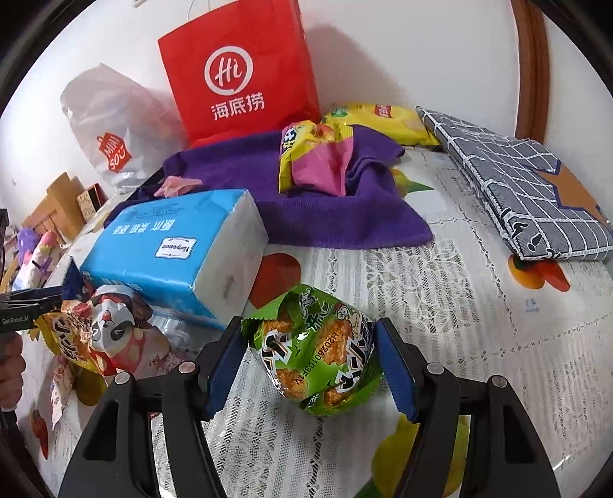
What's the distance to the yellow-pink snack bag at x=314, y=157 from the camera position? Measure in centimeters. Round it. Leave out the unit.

20

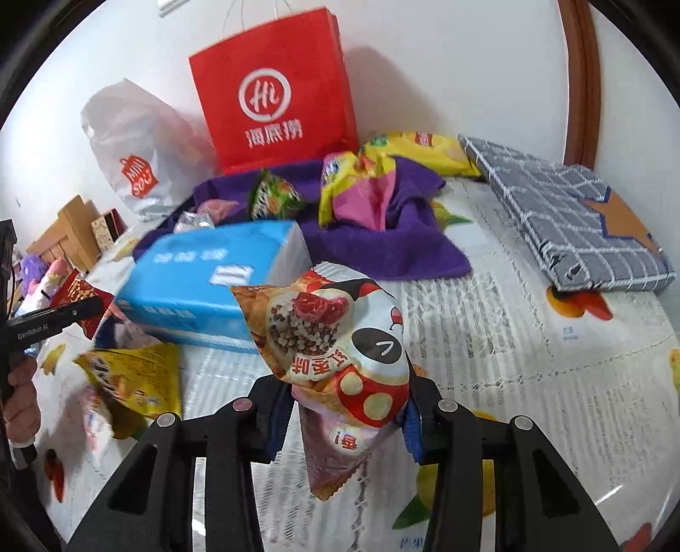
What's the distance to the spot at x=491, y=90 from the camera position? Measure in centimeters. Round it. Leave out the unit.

32

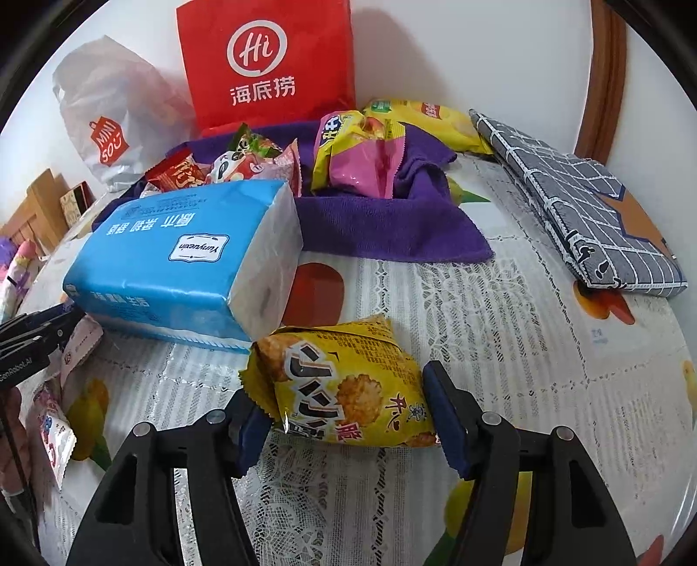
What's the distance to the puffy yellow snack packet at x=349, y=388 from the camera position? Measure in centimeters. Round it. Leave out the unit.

9

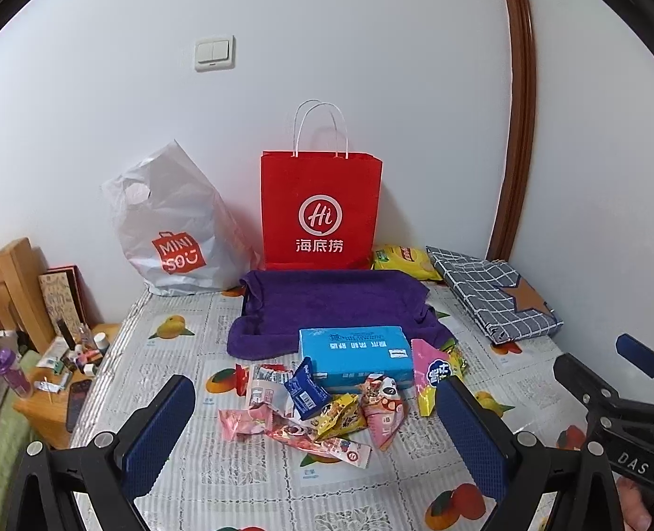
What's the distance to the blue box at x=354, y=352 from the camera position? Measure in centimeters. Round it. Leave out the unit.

37

